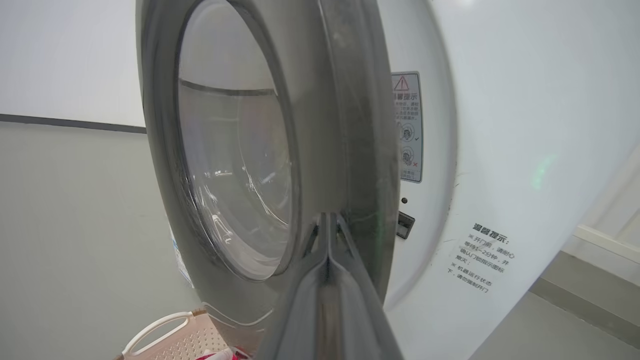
What's the camera's distance to pixel (x=494, y=318)?
=> Approximately 7.1 in.
What's the camera's distance to pixel (x=553, y=275)?
=> Approximately 31.9 in.
What's the camera's distance to pixel (x=522, y=150)?
=> Approximately 5.7 in.
What's the camera's distance to pixel (x=578, y=46)?
=> Approximately 4.4 in.
